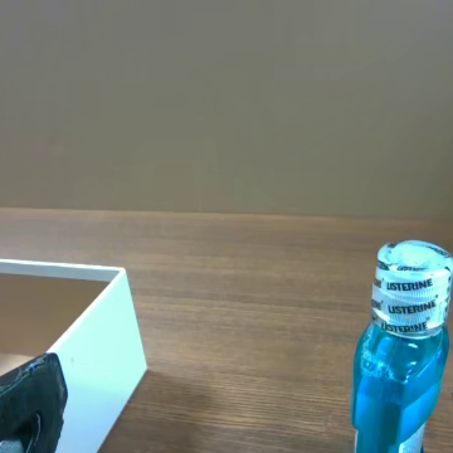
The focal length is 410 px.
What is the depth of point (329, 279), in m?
0.470
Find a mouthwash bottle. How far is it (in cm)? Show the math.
Position in the image: (404, 344)
Opposite edges: (360, 341), (445, 358)
Size in pixels = √((445 - 360)² + (358 - 341)²) = 87 px
Real size ≈ 3.7 cm
Distance from the camera = focal length · real size / size in pixels = 410 · 3.7 / 87 = 17.4 cm
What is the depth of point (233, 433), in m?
0.293
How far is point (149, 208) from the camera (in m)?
0.666
